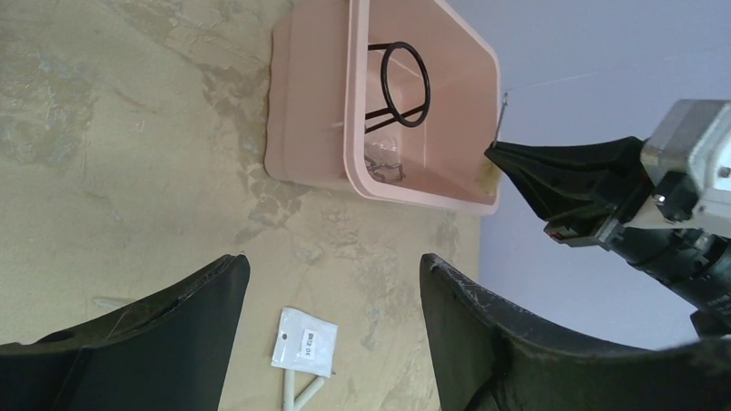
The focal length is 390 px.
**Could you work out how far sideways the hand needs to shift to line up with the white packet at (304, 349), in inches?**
1.7 in to the left

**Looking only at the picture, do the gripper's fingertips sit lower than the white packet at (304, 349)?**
no

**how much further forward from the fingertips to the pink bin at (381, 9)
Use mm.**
330 mm

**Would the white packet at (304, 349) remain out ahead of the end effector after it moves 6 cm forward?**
yes

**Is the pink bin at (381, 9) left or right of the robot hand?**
right

